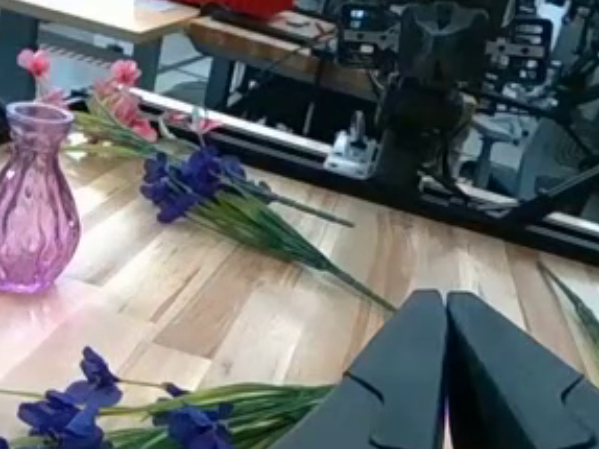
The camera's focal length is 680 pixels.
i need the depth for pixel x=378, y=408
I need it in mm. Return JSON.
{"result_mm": 67}
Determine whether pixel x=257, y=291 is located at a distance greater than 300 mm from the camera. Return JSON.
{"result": true}
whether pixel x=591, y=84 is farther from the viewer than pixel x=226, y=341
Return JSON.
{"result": true}
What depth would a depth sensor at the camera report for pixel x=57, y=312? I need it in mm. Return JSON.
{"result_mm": 438}
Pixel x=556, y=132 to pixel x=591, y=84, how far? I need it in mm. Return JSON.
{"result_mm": 186}
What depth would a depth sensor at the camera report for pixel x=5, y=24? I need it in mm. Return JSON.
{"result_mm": 1697}
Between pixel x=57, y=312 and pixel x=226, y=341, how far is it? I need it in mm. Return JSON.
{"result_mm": 104}
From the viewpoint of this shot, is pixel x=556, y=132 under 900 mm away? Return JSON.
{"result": false}
